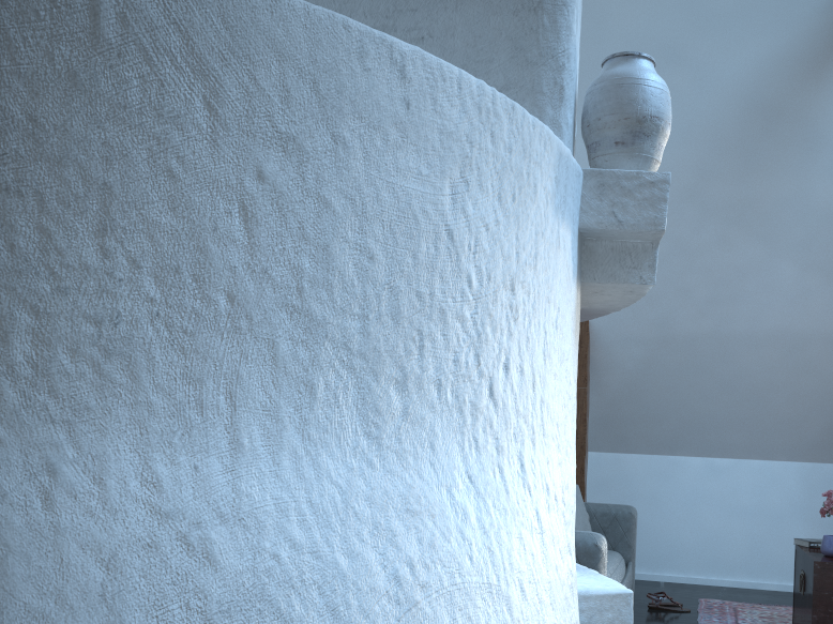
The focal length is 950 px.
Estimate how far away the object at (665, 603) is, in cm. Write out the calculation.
Edge pixels: (647, 607), (690, 610)
Actual span ≈ 26.6 cm
Span in the image = √((690 − 647)² + (610 − 607)²) = 43 px
Depth = focal length × actual span / span in the image = 950 × 26.6 / 43 = 587.7 cm
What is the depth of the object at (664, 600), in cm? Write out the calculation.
Edge pixels: (650, 600), (681, 603)
Actual span ≈ 20.3 cm
Span in the image = √((681 − 650)² + (603 − 600)²) = 31 px
Depth = focal length × actual span / span in the image = 950 × 20.3 / 31 = 622.1 cm
